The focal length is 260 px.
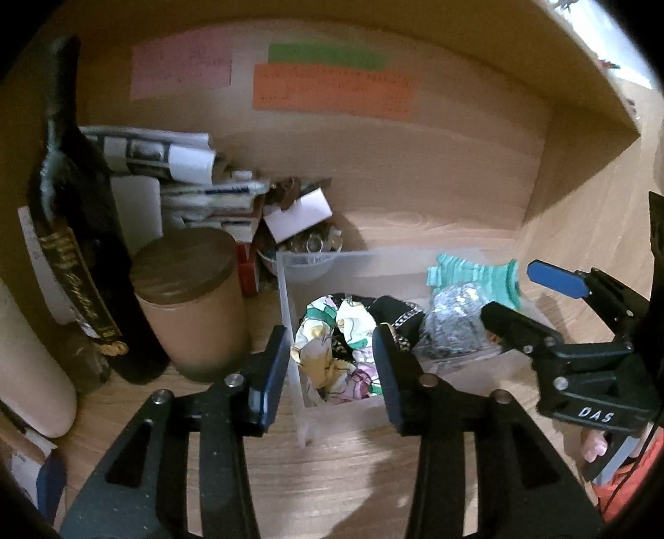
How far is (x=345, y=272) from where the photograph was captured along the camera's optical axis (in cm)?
27.0

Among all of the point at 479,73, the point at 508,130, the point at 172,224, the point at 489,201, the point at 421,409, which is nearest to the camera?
the point at 421,409

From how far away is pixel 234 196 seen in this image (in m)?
0.21

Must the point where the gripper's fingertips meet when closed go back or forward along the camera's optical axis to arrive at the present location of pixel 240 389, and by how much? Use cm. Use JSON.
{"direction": "back", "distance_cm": 5.8}

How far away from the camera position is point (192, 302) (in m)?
0.14

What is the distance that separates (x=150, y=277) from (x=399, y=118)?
334 millimetres

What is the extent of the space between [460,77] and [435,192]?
19.2cm

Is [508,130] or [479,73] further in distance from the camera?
[508,130]

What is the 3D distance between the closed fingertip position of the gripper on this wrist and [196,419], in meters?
0.08

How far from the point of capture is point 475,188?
0.37 meters

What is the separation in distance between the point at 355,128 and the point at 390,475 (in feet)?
1.23

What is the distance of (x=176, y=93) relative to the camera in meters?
0.22

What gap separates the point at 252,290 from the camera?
0.940 feet

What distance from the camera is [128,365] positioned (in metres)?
0.16

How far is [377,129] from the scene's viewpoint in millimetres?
298

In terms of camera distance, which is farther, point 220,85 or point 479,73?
point 479,73

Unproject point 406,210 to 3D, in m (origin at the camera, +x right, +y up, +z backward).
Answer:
(0.116, 0.091, -0.378)

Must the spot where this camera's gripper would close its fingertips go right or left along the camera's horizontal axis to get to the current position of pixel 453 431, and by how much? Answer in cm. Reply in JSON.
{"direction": "right", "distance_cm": 3.3}

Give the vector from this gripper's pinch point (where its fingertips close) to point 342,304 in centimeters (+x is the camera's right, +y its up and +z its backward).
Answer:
(0.8, 0.9, -5.3)

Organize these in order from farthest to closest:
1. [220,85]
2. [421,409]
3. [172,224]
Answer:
[220,85], [172,224], [421,409]

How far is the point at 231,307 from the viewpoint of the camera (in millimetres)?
177

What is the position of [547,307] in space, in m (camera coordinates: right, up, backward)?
(0.375, -0.068, -0.324)

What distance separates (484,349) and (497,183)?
0.34 metres

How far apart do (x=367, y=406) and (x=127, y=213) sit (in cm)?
24.0

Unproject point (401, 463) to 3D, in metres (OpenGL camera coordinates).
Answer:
(0.056, -0.157, -0.155)

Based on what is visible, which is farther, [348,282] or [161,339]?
[348,282]

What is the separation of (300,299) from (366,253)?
0.09 metres
